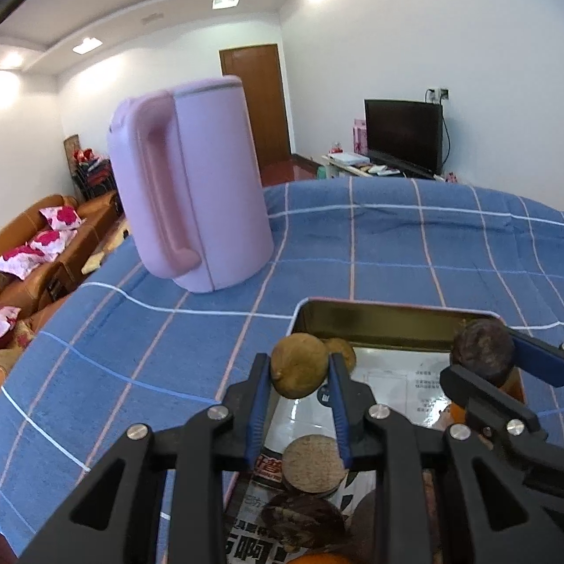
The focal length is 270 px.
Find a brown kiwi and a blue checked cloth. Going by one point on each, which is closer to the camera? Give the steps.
Brown kiwi: pixel (300, 357), depth ≈ 10.7 cm
Blue checked cloth: pixel (134, 349), depth ≈ 21.7 cm
Compare the depths: 10.7 < 21.7
Closer: brown kiwi
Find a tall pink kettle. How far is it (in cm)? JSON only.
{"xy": [180, 145], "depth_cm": 18.4}
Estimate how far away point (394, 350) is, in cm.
19.4
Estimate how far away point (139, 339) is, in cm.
22.6
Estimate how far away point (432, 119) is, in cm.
113.9
